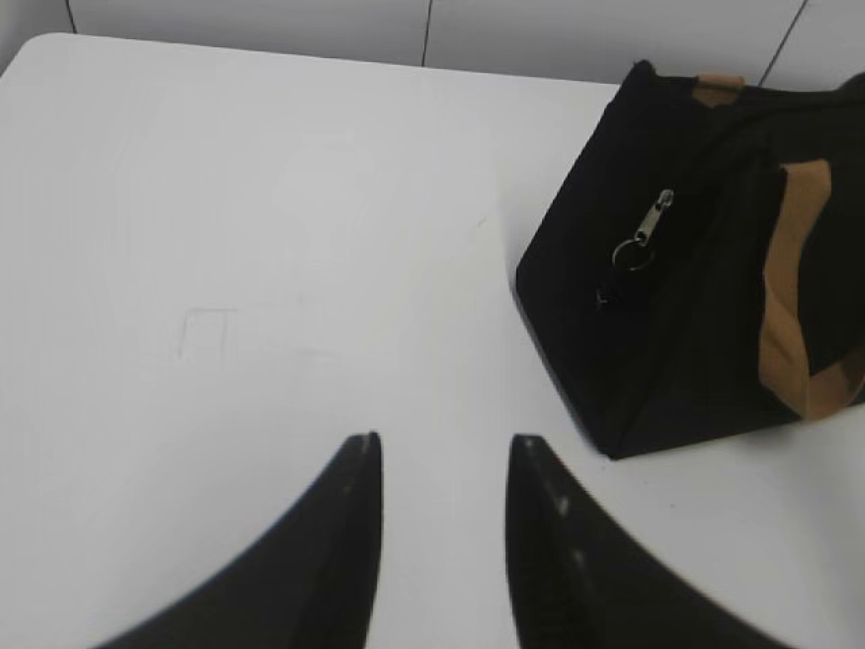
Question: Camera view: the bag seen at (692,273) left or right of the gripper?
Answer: The bag seen at (692,273)? right.

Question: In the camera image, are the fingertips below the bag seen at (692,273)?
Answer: Yes.

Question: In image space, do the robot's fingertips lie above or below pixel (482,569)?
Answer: The robot's fingertips appear above pixel (482,569) in the photo.

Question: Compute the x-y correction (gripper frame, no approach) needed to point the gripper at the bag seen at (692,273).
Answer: It's 12.1cm right and 2.7cm down.

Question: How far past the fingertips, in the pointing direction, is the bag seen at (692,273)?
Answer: It's 20.9cm.

